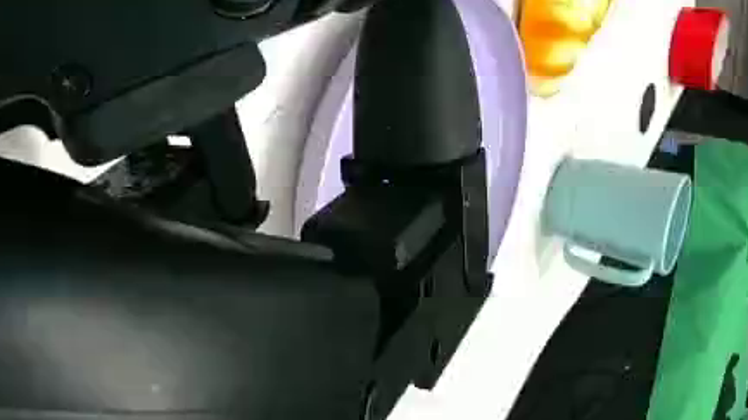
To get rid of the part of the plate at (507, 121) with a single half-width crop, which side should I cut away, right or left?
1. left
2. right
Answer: 2
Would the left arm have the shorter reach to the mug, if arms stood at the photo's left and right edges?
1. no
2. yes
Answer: 1
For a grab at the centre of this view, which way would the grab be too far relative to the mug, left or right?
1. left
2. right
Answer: 1
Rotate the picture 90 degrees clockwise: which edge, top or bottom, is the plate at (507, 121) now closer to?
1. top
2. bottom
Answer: 2
